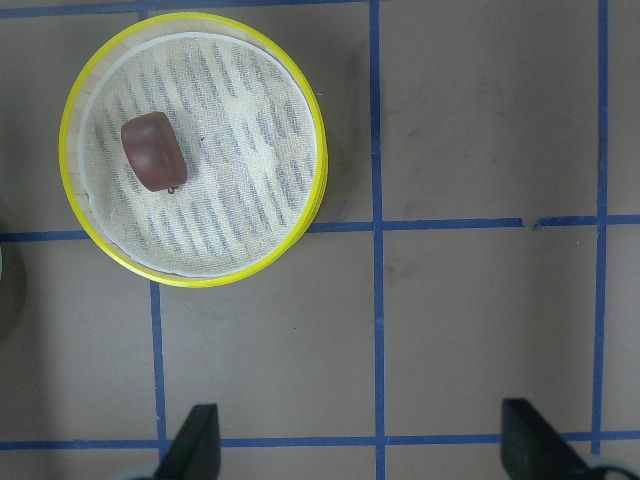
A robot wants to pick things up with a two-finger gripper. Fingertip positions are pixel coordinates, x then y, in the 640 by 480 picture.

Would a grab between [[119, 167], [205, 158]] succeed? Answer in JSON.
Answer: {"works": true}

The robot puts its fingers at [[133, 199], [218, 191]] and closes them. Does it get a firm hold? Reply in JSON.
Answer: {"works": false, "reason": "slips"}

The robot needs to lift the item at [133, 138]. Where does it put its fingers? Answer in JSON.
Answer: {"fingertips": [[127, 165], [191, 141]]}

